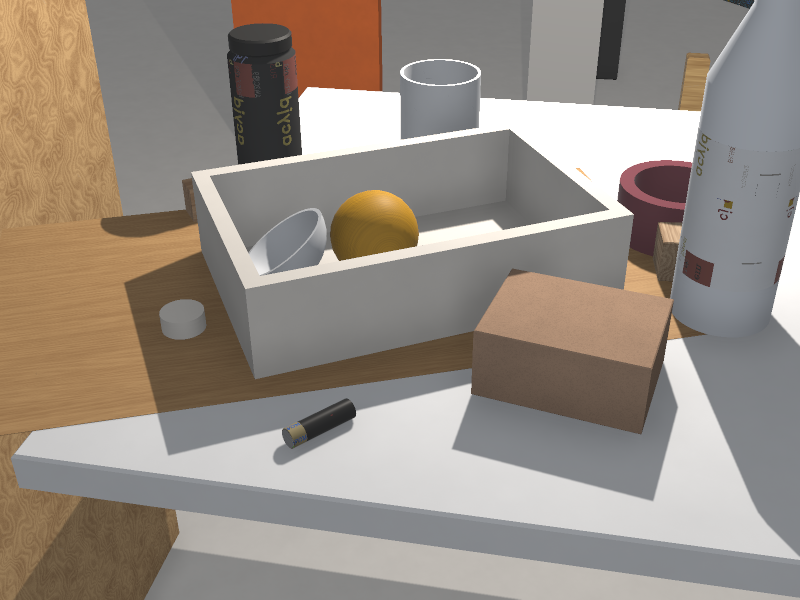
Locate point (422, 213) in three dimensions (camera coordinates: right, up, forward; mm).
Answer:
(21, 80, 894)

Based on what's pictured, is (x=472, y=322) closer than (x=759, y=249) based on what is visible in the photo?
No

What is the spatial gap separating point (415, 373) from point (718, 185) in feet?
0.817

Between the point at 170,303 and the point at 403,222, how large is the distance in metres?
0.191

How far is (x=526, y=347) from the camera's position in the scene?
0.634 meters

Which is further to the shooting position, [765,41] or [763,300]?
[763,300]

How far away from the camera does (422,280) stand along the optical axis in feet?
2.289

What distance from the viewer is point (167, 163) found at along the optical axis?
3.027m

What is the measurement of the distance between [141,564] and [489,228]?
96.6cm

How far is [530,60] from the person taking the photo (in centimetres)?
295.7

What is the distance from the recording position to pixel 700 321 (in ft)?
2.399

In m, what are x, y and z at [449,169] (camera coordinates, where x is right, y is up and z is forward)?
(0.045, 0.118, 0.881)

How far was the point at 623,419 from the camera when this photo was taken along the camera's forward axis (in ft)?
2.077

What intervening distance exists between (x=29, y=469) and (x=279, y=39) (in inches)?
17.34

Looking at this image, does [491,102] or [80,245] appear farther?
[491,102]

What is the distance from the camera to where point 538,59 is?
2.951m

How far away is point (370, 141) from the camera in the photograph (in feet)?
3.452

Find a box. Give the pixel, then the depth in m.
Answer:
(572, 349), 0.624 m

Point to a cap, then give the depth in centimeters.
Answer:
[182,319], 72.8 centimeters
